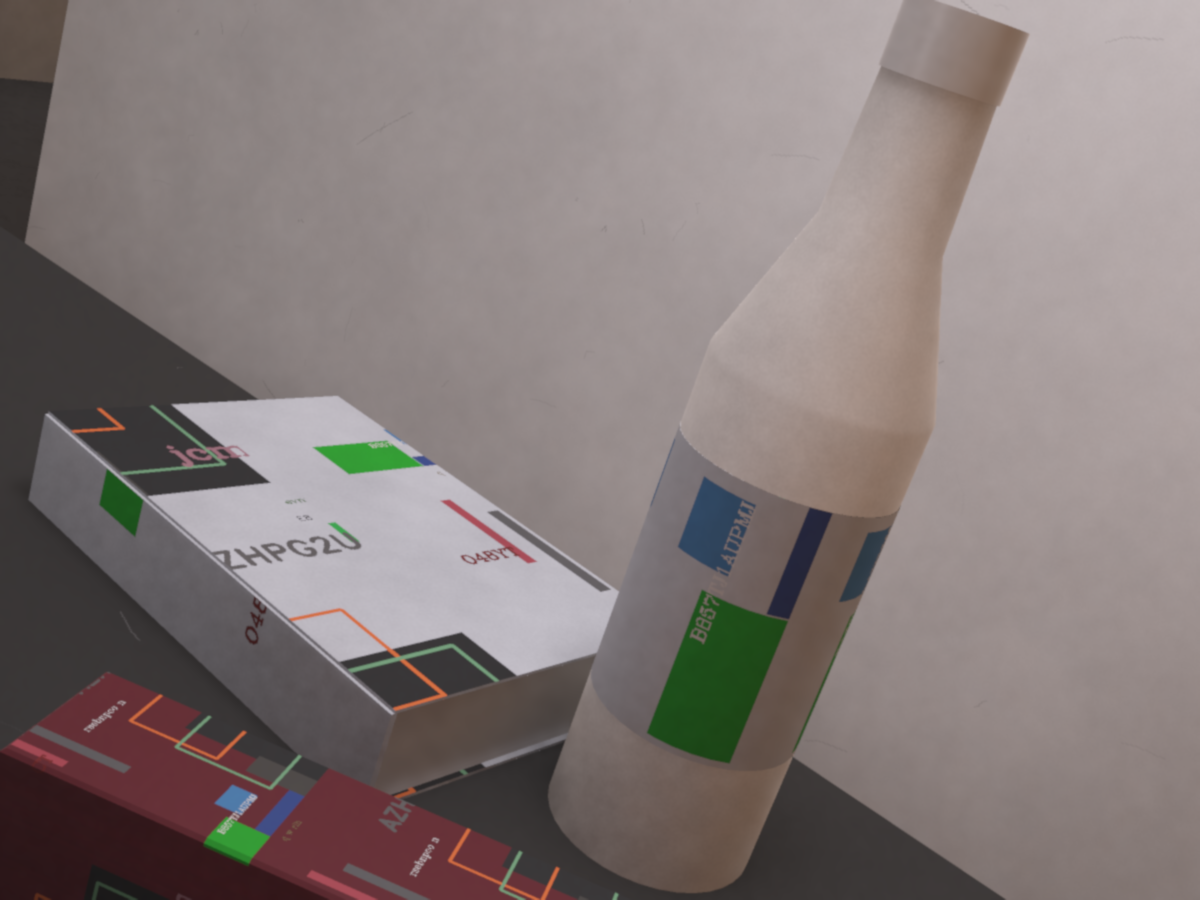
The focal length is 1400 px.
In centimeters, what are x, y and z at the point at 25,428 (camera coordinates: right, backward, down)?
(-20.6, -50.1, -0.8)

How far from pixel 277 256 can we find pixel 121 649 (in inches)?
20.28

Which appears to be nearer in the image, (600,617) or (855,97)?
(600,617)

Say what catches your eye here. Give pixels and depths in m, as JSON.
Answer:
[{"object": "book", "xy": [332, 580], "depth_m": 0.402}]

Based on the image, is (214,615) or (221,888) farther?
(214,615)

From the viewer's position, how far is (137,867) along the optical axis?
0.876 feet

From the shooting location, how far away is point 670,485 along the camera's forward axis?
1.160 ft

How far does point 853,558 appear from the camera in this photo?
0.343 metres

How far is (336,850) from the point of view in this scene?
0.270 m

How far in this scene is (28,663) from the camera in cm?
37.5

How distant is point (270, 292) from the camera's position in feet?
2.888

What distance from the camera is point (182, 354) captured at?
2.013 feet

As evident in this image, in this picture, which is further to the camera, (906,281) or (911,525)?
(911,525)

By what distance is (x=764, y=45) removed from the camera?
0.662 meters

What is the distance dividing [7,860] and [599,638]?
189 mm

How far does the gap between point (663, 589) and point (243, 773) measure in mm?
116

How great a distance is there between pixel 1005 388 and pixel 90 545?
0.383 meters

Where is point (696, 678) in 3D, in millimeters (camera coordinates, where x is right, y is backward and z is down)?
(24, -350, 57)
